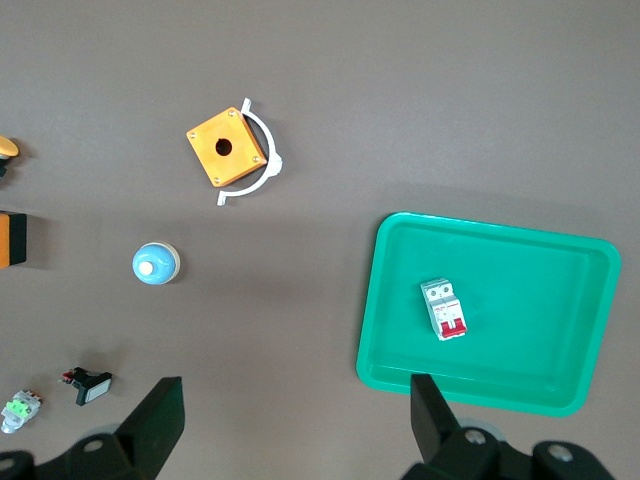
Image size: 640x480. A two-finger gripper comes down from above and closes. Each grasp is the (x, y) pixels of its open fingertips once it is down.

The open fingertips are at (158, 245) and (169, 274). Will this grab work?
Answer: No

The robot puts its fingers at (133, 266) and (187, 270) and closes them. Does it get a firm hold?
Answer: Yes

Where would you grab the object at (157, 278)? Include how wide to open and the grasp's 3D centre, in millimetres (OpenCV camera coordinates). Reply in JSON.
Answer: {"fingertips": [[147, 236], [171, 286]], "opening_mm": 81, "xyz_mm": [-239, 30, 569]}

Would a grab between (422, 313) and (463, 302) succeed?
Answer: Yes

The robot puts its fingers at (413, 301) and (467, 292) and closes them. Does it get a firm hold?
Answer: Yes

